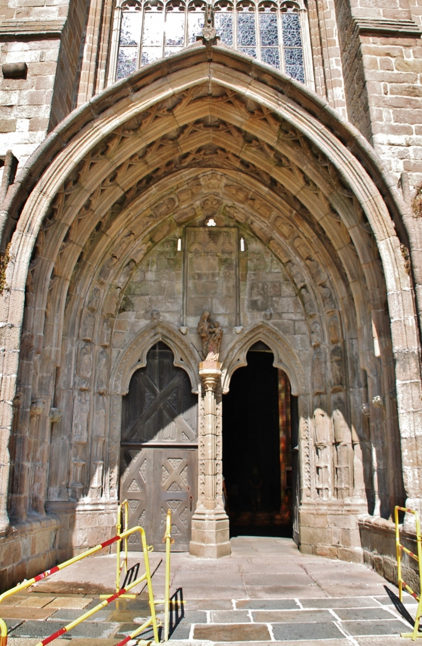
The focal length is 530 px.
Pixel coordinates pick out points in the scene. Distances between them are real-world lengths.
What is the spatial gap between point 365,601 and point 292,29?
830 cm

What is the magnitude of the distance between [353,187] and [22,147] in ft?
13.2

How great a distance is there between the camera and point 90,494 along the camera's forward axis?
24.0 feet

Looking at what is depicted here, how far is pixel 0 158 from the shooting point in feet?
20.8

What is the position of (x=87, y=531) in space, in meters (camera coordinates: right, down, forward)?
(-1.63, 2.75, 7.03)

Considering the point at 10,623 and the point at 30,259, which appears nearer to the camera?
the point at 10,623

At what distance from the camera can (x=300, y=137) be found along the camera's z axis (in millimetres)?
7074

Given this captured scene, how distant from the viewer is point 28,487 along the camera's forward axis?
19.7ft

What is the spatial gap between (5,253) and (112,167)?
2080 millimetres

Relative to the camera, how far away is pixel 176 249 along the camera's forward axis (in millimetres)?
8672

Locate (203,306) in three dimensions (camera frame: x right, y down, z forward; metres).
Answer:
(-0.11, -0.26, 8.41)

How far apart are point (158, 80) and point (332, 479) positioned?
5844 millimetres

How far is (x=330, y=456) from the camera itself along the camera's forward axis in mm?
7523

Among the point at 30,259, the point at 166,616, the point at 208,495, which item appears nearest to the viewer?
the point at 166,616

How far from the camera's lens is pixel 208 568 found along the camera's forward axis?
638 cm

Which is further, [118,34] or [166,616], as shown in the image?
[118,34]

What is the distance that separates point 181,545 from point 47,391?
297cm

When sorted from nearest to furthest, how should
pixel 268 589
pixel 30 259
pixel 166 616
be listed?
1. pixel 166 616
2. pixel 268 589
3. pixel 30 259

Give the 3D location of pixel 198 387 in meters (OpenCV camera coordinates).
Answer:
(-0.19, 0.98, 8.03)

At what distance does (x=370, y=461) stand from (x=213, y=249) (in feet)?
13.2

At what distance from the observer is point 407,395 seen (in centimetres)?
558

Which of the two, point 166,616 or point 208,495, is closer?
point 166,616

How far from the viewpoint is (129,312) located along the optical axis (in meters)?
8.32
